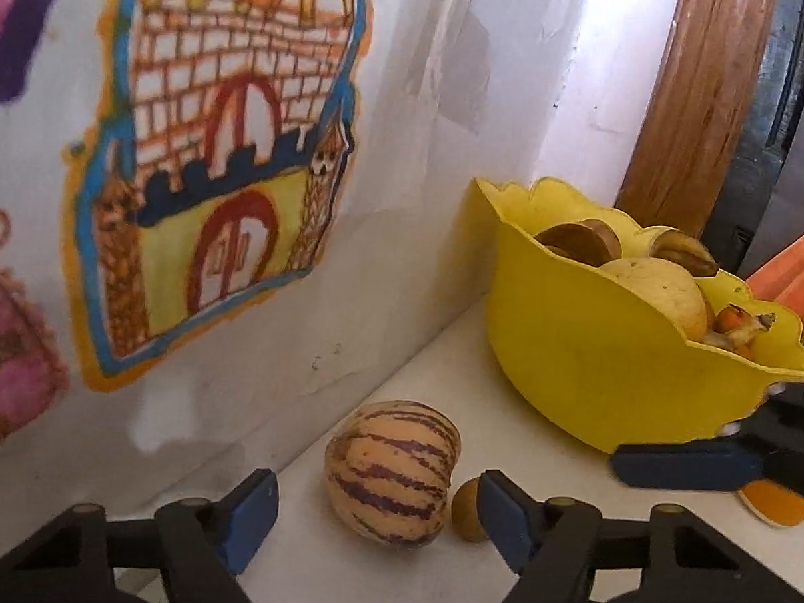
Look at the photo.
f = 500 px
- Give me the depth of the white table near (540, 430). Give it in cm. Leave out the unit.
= 24.9
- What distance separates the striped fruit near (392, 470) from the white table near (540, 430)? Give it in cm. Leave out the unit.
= 12.7
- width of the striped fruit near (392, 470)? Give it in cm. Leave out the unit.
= 4.2
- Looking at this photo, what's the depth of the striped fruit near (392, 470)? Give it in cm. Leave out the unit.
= 15.1
